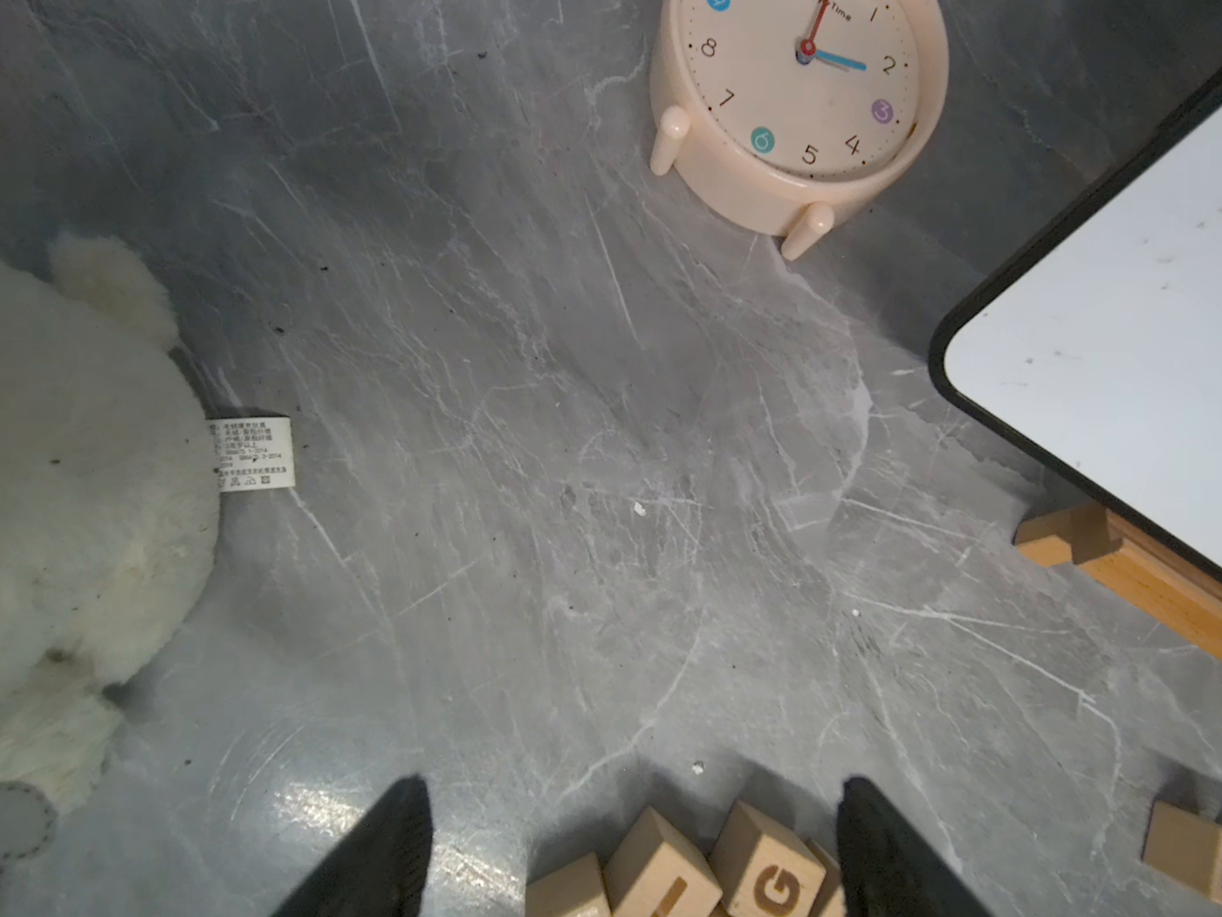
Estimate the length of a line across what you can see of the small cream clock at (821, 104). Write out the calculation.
Real span ≈ 12.2 cm
Edges: (652, 104), (943, 104)
Apparent span = 943 − 652 = 291 px
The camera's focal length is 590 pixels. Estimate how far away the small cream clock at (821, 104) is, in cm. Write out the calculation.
Distance = focal length × real span ÷ apparent span = 590 × 12.2 ÷ 291 = 24.7 cm
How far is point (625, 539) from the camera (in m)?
0.25
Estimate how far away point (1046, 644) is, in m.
0.28
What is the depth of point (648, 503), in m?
0.25
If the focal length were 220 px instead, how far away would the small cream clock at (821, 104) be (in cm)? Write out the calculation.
Distance = focal length × real span ÷ apparent span = 220 × 12.2 ÷ 291 = 9.2 cm
